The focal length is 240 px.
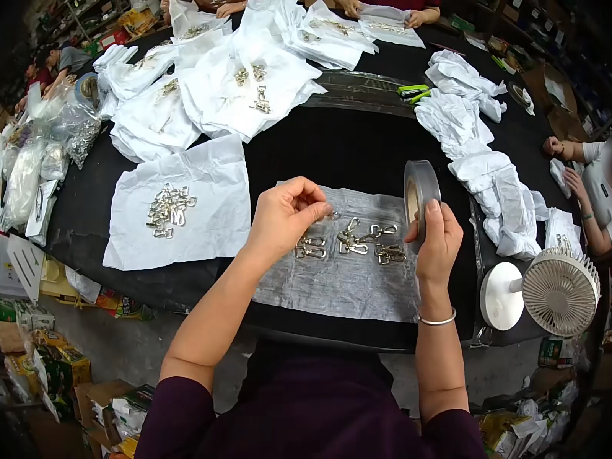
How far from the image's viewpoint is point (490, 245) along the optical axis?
376mm

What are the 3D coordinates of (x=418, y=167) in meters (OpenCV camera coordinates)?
(0.152, -0.082, 0.282)

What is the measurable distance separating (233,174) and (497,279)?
0.548 m

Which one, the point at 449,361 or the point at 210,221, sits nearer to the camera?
the point at 449,361

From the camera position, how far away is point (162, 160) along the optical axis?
0.421 metres

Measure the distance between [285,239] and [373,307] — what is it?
0.186 metres

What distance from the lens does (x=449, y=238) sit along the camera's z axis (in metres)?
0.251

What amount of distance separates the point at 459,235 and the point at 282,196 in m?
0.232

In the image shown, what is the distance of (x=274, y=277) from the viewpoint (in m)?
0.365

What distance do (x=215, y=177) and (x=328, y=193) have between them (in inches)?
8.50

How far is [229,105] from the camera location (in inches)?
17.41

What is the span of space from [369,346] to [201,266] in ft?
1.019

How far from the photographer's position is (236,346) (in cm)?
99.7

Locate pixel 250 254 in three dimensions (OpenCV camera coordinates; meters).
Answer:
(-0.068, 0.031, 0.280)

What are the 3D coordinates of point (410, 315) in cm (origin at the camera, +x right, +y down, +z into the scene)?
(17.2, 14.1, 34.0)

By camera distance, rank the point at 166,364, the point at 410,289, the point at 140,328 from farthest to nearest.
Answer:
the point at 140,328, the point at 410,289, the point at 166,364

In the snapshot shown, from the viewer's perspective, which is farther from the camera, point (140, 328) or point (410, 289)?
point (140, 328)

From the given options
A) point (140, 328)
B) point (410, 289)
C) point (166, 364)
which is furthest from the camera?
point (140, 328)

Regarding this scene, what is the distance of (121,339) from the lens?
0.902 meters

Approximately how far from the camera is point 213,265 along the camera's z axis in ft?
1.208

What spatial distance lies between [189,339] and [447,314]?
0.352 metres

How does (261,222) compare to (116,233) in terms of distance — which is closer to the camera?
(261,222)

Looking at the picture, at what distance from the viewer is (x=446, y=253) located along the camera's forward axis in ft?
0.816
